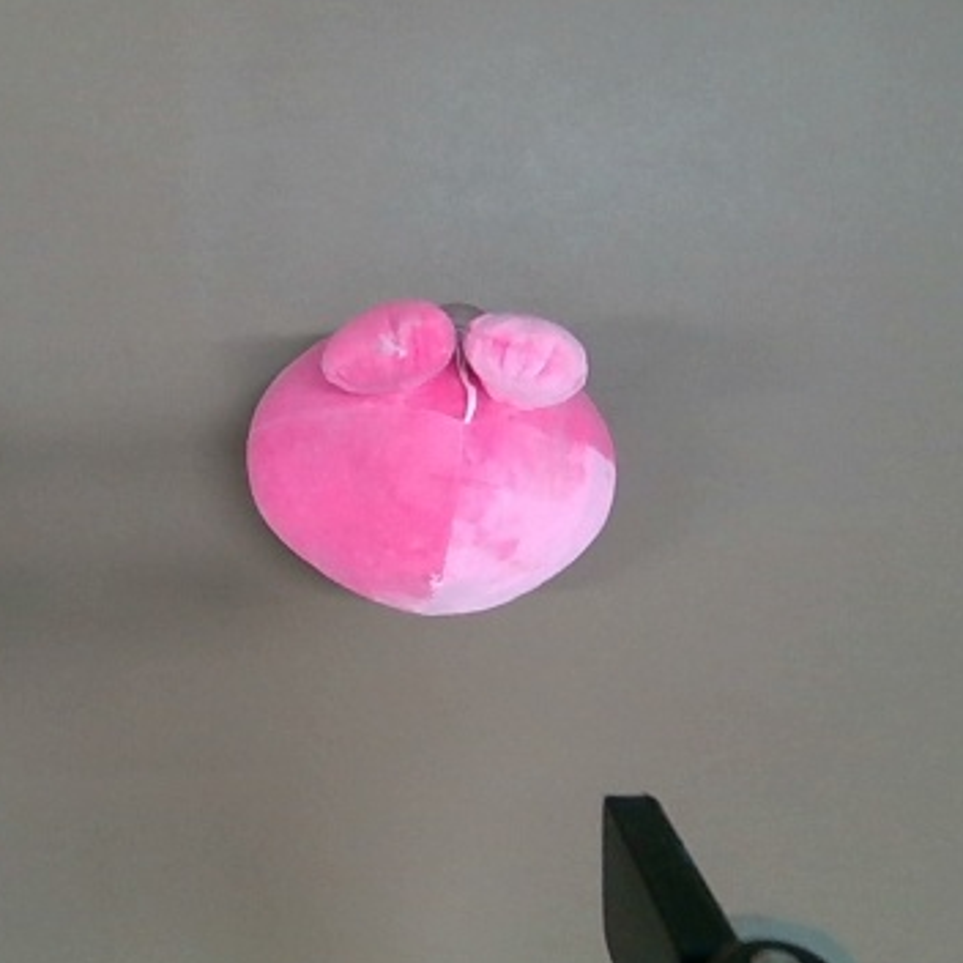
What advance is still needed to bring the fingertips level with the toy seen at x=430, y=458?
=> About 317 mm.
